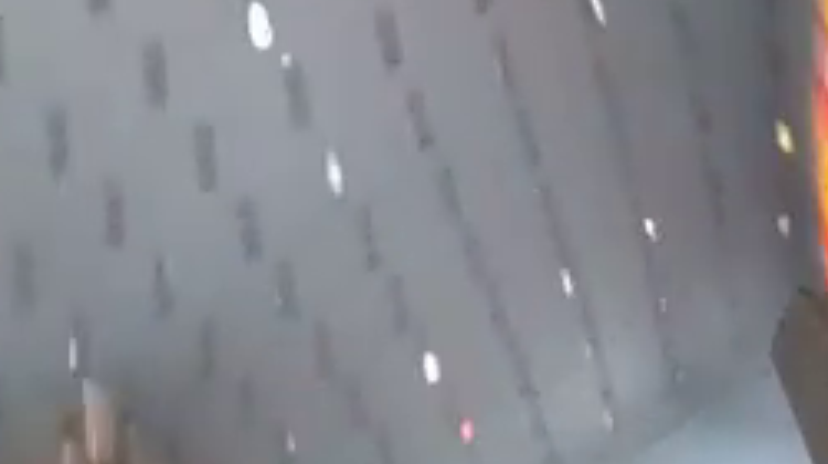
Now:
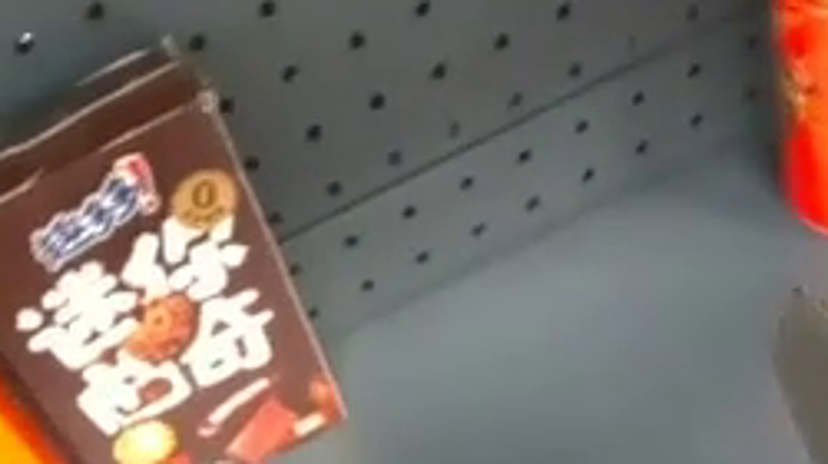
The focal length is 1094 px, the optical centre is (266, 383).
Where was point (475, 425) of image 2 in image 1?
out of view
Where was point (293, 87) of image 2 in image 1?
[252, 402]
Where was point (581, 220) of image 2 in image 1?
[609, 451]
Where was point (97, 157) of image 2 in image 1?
out of view
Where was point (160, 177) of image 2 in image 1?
out of view
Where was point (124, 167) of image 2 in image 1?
out of view
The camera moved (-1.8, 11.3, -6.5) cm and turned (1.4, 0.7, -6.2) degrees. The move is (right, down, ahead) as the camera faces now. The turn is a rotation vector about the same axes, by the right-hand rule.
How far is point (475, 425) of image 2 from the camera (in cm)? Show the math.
Same point in image 1: out of view, so can't triangulate
Depth ≈ 39.5 cm
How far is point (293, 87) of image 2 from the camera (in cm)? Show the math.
Same point in image 1: (252, 402)
Lens distortion: small
Corrected for the turn = (252, 402) rotated by (-1.4, -0.7, 6.2) degrees = (235, 426)
Disparity in y = 426 − 87 = 339 px
Pixels from centre = 426 − 383 = 43 px
Depth = (focal length × move down − pixels from centre × move ahead) / disparity = (1094 × 11.3 − 43 × (-6.5)) / 339 = (12362.2 − (-279.5)) / 339 = 12641.7 / 339 = 37.3 cm
